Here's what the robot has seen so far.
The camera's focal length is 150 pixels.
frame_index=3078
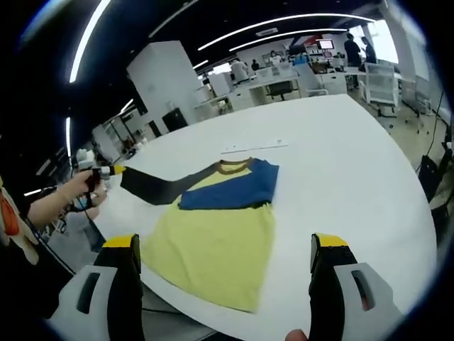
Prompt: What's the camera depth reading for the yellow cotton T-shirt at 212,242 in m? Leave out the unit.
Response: 0.323

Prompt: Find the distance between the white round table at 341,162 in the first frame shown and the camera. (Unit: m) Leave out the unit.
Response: 0.334

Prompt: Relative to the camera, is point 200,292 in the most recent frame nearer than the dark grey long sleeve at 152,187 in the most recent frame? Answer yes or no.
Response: yes

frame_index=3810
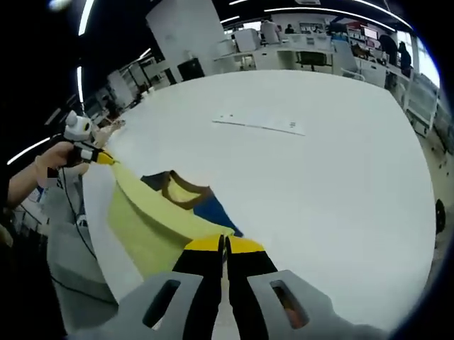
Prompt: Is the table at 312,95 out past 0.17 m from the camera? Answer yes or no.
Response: yes

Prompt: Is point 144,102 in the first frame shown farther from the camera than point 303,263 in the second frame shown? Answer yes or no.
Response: yes

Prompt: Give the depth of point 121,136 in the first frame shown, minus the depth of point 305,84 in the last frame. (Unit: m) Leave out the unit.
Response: 4.528

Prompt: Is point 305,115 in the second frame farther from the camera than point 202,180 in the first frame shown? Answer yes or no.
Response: no

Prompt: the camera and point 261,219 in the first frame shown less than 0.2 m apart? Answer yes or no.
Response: no

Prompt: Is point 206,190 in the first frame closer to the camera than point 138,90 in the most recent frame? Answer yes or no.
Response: yes

